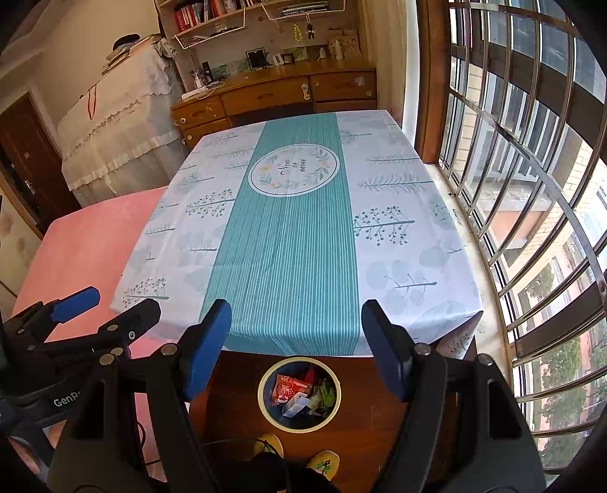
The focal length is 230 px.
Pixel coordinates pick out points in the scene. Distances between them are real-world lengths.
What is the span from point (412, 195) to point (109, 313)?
849 millimetres

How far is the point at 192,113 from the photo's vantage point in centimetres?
118.9

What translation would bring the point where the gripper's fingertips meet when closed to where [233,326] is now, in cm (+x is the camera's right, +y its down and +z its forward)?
(-9.1, 8.6, 17.4)

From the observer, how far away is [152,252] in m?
0.429

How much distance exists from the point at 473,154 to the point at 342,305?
817 millimetres

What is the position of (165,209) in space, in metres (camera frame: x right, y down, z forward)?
(-0.331, -0.073, 0.519)

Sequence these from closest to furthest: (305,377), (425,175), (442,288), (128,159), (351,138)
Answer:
(442,288) < (425,175) < (351,138) < (305,377) < (128,159)

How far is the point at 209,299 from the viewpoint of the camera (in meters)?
0.336

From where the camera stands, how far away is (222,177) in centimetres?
54.7

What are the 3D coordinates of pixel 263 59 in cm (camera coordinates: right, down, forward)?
(-23.9, -126.0, 127.7)

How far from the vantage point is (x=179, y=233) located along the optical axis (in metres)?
0.448

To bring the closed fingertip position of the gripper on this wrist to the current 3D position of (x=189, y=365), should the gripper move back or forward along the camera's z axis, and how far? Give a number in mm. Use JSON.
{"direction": "back", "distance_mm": 61}

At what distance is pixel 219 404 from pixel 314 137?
103.5 centimetres

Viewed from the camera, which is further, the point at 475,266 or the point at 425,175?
the point at 475,266

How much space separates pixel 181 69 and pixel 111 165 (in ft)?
3.007

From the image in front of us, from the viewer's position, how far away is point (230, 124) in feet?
4.138

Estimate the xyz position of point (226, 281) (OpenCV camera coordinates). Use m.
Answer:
(-0.112, 0.067, 0.353)

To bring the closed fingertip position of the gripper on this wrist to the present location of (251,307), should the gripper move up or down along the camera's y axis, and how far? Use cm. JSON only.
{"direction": "down", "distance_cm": 6.2}

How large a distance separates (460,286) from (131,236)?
0.952 m

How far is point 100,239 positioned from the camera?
0.755 metres

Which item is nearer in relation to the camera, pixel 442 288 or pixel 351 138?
pixel 442 288

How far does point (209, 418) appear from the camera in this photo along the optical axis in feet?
2.298

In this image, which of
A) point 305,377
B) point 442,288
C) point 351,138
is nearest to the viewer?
point 442,288

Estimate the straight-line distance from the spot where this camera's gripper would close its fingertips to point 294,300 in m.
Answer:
0.191

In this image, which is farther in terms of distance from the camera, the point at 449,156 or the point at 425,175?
the point at 449,156

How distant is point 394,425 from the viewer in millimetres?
602

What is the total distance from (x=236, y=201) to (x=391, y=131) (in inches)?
18.05
